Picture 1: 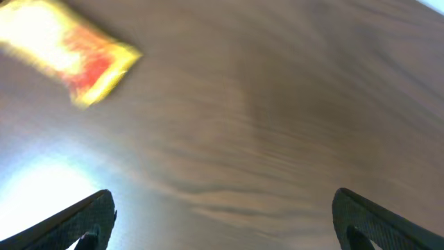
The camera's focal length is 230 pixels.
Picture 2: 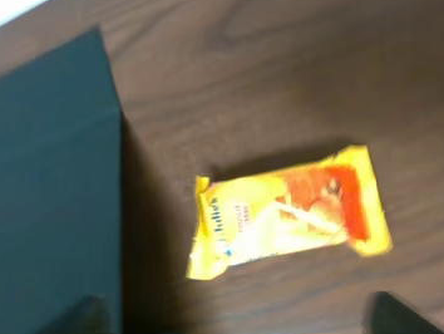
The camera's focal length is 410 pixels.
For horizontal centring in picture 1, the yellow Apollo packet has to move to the right.
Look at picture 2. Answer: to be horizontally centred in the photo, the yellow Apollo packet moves left.
